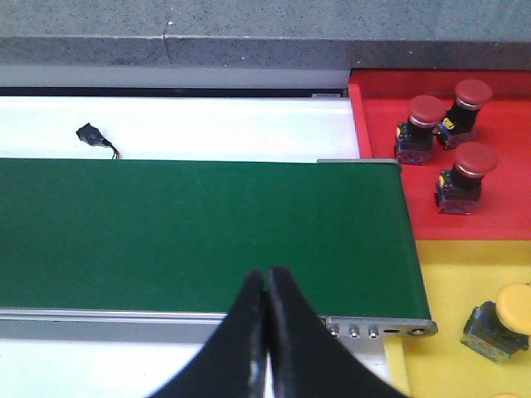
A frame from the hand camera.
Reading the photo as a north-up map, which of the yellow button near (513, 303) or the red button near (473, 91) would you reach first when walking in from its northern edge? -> the red button
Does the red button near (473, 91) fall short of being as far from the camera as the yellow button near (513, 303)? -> no
